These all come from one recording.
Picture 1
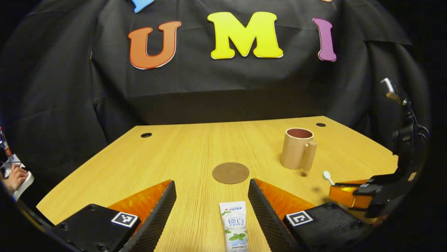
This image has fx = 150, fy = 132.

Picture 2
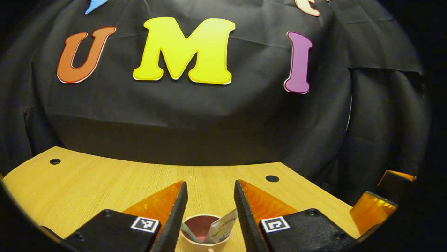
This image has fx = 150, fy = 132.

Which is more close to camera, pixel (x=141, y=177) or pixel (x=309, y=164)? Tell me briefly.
Going with pixel (x=141, y=177).
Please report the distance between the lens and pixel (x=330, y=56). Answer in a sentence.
It's 21.6 inches away.
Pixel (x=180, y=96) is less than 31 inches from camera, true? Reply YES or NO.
YES
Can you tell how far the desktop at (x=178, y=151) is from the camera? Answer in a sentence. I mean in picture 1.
The depth is 18.0 inches.
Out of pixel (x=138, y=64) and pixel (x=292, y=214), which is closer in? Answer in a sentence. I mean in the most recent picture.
Pixel (x=292, y=214) is in front.
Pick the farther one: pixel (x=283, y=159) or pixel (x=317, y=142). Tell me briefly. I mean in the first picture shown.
Pixel (x=317, y=142).
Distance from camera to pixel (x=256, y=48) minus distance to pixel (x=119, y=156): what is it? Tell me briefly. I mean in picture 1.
Looks like 7.2 inches.
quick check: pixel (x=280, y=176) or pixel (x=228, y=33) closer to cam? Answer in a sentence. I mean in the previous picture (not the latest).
Pixel (x=280, y=176) is closer.
